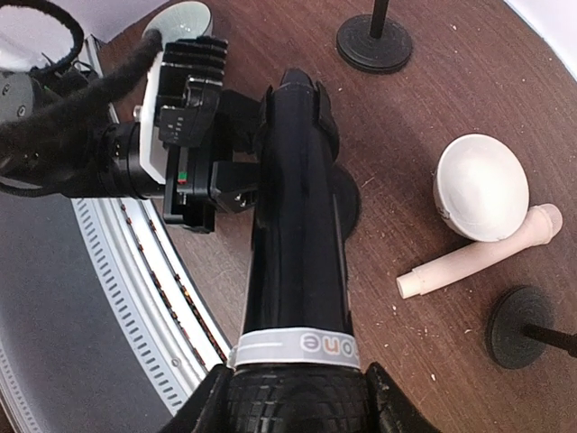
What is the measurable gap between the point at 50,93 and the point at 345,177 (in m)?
0.300

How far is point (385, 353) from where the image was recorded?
1.037ft

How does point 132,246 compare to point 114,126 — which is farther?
point 132,246

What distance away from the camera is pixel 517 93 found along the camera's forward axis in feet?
1.149

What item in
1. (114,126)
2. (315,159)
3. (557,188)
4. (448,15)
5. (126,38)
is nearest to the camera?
(315,159)

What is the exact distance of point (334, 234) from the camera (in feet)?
0.325

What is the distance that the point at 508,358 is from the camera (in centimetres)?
28.1

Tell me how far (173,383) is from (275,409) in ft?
1.155

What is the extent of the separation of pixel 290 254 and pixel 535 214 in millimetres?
348

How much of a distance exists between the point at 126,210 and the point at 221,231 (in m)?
0.145

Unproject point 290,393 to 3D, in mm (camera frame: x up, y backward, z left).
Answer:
(-42, -64, 1)

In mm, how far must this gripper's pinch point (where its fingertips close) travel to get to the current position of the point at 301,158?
79

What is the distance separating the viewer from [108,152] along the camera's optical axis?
0.173 meters

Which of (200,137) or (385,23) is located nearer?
(200,137)

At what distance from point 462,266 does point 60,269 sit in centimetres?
54.7

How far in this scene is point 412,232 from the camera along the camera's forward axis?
336 mm

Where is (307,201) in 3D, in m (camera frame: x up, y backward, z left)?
(0.004, -0.102, -0.005)

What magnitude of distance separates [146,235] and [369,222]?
28.0 cm

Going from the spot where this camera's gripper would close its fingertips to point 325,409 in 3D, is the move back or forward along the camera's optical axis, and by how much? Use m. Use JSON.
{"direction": "back", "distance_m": 0.031}

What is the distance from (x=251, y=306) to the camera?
85 millimetres

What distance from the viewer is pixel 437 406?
29.6cm

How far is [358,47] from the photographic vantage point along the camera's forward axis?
0.365 metres

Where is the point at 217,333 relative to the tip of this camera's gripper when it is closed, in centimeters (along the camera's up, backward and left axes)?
(-8.7, -24.7, 9.1)

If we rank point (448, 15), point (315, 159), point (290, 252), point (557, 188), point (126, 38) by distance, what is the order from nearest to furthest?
point (290, 252) → point (315, 159) → point (557, 188) → point (448, 15) → point (126, 38)

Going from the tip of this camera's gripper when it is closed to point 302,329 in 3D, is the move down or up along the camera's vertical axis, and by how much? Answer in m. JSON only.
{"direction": "up", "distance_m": 0.025}

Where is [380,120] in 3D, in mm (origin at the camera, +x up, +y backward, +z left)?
(118, -362, -109)

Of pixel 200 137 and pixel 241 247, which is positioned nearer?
pixel 200 137
